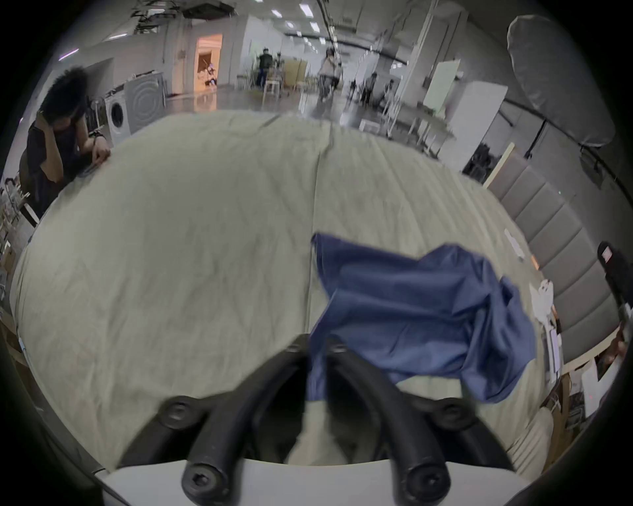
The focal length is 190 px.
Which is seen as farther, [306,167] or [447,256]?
[306,167]

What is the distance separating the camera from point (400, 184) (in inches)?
17.30

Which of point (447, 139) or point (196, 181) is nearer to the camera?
point (196, 181)

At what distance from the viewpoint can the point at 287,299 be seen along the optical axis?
0.20 m

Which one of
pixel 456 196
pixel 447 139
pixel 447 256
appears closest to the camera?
pixel 447 256

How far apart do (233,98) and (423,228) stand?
510.1 centimetres

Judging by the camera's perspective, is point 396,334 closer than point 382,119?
Yes

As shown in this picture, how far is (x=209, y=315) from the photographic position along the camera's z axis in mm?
167

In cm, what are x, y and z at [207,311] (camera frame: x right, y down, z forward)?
(-11.3, 6.0, 16.9)

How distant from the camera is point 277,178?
0.34 metres

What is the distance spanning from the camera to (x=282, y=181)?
1.084ft

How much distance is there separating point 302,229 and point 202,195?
18.2 cm

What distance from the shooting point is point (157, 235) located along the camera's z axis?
0.20 meters

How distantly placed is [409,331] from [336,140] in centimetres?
59.5

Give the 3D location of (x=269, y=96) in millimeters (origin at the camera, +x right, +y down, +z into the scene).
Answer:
(-1110, -3721, 3330)

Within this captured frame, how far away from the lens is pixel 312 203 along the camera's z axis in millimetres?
306

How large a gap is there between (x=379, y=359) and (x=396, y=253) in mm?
161

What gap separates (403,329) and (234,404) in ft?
0.63

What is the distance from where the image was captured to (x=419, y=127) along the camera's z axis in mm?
3540

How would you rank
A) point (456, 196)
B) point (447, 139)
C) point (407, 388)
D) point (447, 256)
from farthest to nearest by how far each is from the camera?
point (447, 139), point (456, 196), point (447, 256), point (407, 388)

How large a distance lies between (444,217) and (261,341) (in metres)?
0.48

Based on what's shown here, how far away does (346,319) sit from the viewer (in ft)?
0.63

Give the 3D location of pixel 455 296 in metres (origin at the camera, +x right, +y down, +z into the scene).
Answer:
(0.199, 0.061, 0.217)
